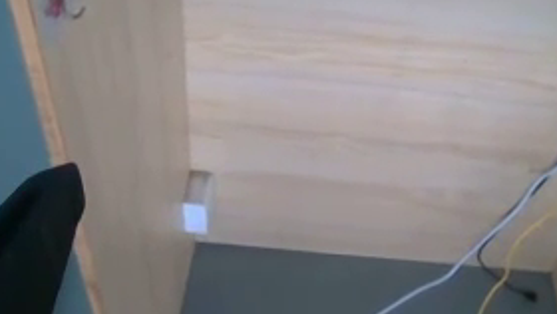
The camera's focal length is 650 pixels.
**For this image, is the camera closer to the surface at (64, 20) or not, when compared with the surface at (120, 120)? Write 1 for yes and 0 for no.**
1

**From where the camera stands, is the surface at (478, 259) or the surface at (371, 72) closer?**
the surface at (371, 72)

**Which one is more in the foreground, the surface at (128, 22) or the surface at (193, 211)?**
The surface at (128, 22) is the nearer one.

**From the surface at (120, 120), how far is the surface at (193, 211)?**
Straight line: 50.6 cm.

